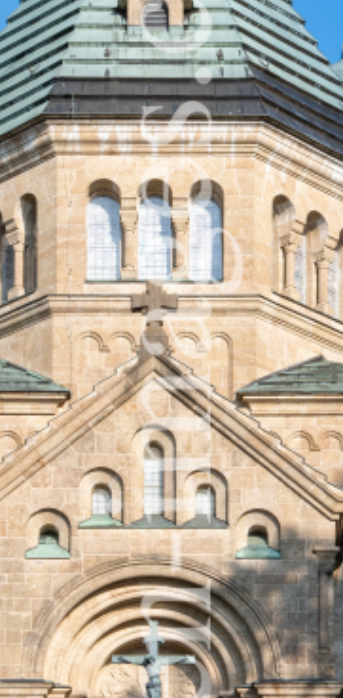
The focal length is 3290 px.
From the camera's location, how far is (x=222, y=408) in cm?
4541

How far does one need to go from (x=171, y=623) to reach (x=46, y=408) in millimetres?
5016

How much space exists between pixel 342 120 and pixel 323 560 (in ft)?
35.8

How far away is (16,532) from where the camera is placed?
44.3m

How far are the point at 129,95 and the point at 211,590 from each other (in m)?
9.76

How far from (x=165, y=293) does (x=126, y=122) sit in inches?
251

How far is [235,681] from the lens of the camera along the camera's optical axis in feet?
145

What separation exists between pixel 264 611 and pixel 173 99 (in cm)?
1037

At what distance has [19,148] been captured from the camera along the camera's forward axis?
51539 millimetres

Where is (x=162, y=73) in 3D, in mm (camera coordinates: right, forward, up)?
(-149, 51591, 4326)

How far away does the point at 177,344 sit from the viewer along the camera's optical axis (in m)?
49.6

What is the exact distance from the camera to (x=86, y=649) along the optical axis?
44844 millimetres

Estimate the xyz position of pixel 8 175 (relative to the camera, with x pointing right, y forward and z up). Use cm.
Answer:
(-258, 5194, 274)

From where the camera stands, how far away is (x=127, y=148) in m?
50.8

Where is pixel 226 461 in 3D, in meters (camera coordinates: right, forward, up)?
(0.75, 45.00, -1.54)

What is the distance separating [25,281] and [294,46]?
21.7ft

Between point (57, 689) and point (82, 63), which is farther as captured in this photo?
point (82, 63)

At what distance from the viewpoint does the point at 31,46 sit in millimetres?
53833

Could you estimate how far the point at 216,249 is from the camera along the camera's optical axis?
5070cm
